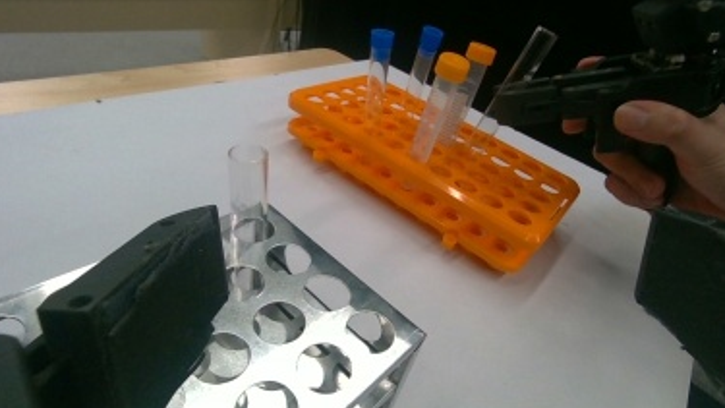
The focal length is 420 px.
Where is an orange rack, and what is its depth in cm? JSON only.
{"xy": [490, 198], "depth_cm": 31.2}
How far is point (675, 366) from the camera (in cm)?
28.5
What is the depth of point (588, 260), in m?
0.360
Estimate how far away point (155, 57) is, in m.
1.946
